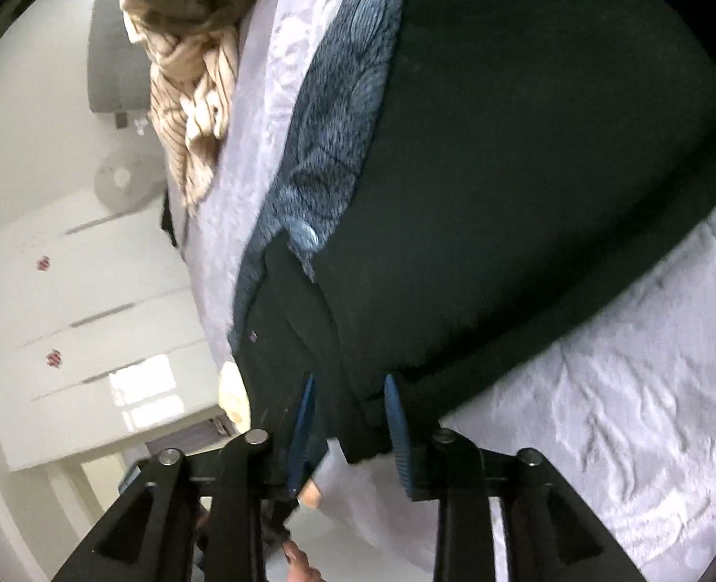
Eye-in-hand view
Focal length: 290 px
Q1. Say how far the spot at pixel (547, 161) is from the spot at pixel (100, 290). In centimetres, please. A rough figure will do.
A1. 225 cm

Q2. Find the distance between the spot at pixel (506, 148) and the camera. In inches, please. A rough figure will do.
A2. 4 in

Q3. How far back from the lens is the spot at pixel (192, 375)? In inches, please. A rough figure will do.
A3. 66 in

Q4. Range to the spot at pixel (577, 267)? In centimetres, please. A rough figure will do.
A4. 9 cm

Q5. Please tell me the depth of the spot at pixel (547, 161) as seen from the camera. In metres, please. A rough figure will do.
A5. 0.08 m

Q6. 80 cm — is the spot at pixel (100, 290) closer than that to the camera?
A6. Nope

